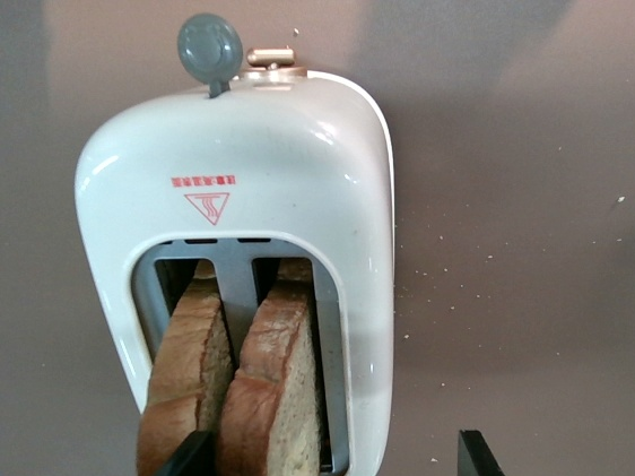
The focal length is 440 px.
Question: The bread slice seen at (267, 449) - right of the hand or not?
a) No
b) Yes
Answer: a)

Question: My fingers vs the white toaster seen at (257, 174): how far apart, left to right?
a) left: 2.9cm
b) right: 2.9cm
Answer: a)

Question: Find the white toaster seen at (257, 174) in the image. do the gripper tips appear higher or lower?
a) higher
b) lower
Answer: b)

